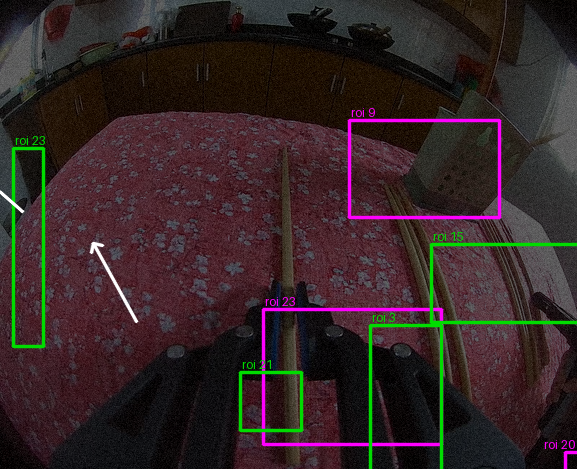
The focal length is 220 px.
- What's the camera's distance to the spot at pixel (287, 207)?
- From the viewpoint of this photo, the spot at pixel (287, 207) is 6.7 inches away.
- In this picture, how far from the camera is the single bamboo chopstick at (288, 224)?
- Looking through the camera, the single bamboo chopstick at (288, 224) is about 6.3 inches away.
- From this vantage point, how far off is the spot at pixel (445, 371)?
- The spot at pixel (445, 371) has a depth from the camera of 4.0 inches.
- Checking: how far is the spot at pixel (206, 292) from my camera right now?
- The estimated depth of the spot at pixel (206, 292) from the camera is 4.8 inches.
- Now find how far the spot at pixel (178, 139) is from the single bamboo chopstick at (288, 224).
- The estimated distance from the spot at pixel (178, 139) to the single bamboo chopstick at (288, 224) is 7.0 inches.
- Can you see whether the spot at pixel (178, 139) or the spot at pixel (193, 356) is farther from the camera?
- Of the spot at pixel (178, 139) and the spot at pixel (193, 356), the one sitting further away is the spot at pixel (178, 139).
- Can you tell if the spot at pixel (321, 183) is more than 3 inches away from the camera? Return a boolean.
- True
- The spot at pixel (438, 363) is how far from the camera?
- In camera coordinates, the spot at pixel (438, 363) has a depth of 4.1 inches.
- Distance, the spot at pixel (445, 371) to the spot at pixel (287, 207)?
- A string stretched from the spot at pixel (445, 371) to the spot at pixel (287, 207) would measure 6.8 inches.
